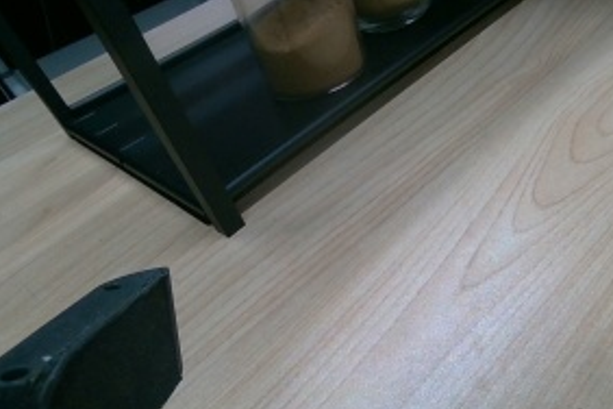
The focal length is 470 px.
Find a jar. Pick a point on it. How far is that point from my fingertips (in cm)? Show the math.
Where the fingertips would meet: pixel (396, 286), depth ≈ 11.2 cm
Jar: pixel (301, 29), depth ≈ 22.0 cm
Ahead = object depth - fingertip depth = 22.0 - 11.2 = 10.8 cm
Right of the fingertips ≈ -3.4 cm
Down from the fingertips ≈ -11.4 cm
Total distance = √(ahead² + right² + down²) = √(10.8² + (-3.4)² + (-11.4)²) = 16.1 cm
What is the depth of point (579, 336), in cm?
12.5
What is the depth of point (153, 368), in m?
0.08
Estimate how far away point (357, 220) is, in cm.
18.0
